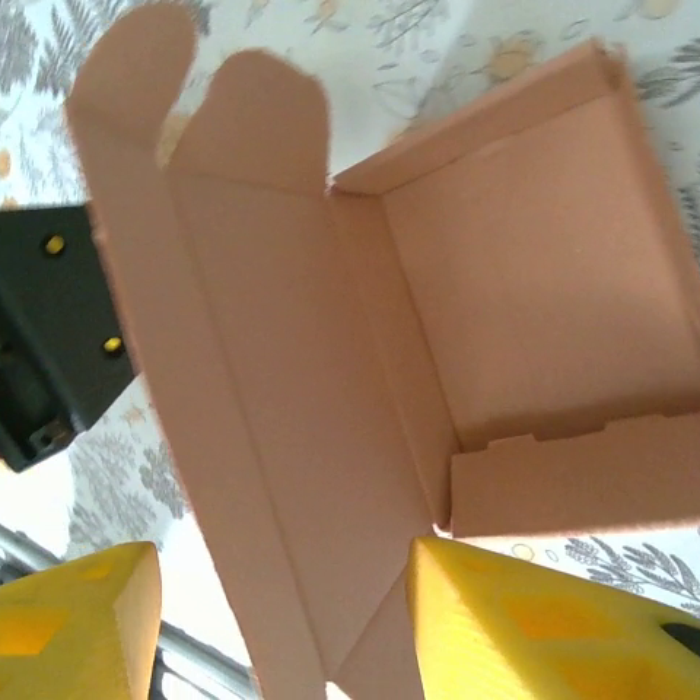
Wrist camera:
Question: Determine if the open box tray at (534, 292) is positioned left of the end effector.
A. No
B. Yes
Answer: A.

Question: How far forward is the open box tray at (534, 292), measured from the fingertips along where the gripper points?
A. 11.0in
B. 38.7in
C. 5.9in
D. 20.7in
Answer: C.

